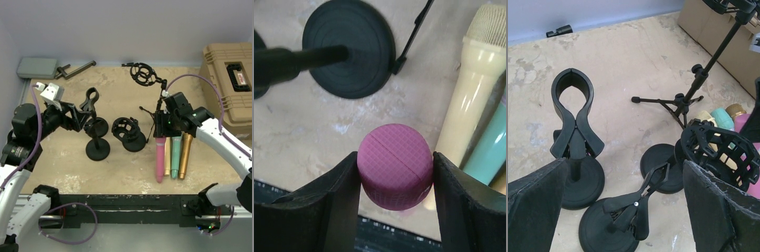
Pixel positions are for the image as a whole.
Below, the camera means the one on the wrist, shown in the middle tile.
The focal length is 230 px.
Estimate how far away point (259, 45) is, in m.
0.280
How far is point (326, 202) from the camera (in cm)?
7.4
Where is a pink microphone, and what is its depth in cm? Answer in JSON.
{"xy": [396, 164], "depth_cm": 12.2}
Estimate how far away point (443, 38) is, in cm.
23.6
